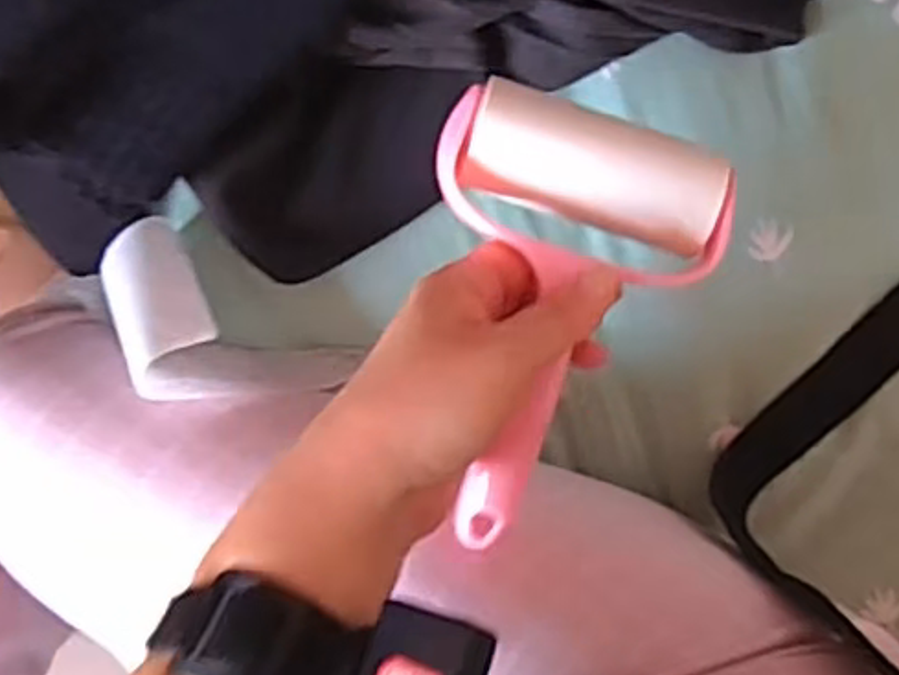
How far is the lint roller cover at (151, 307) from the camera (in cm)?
47.0
